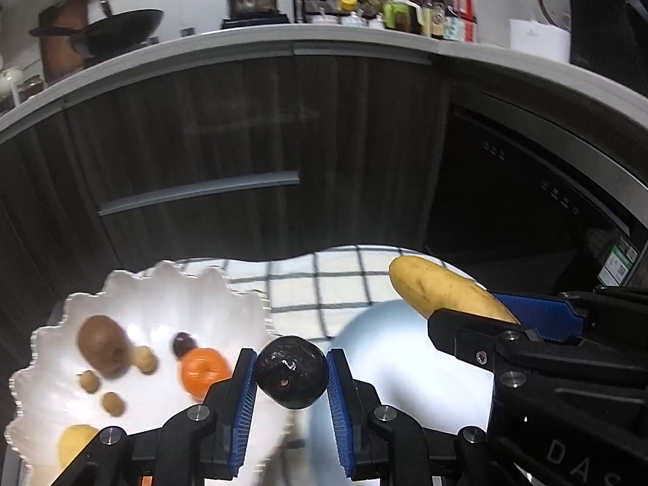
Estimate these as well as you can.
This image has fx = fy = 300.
Query: To line the dark purple fruit located at <290, 369> up vertically with the banana located at <428, 286> in the picture, must the dark purple fruit located at <290, 369> slide to the right?
Result: Yes
Query: Rotate the picture 270 degrees clockwise. Does the kiwi located at <102, 341> end up above or below the banana located at <428, 286>?
Result: Below
Query: To bring the camera into contact with one of the kiwi located at <102, 341> or the banana located at <428, 286>, which needs less travel?
Result: The banana
Query: To bring the kiwi located at <102, 341> toward the dark purple fruit located at <290, 369>, should the gripper drag it leftward in the image?
Result: No
Query: Does reaching the banana located at <428, 286> with the camera take a longer move than reaching the kiwi located at <102, 341>?
Result: No
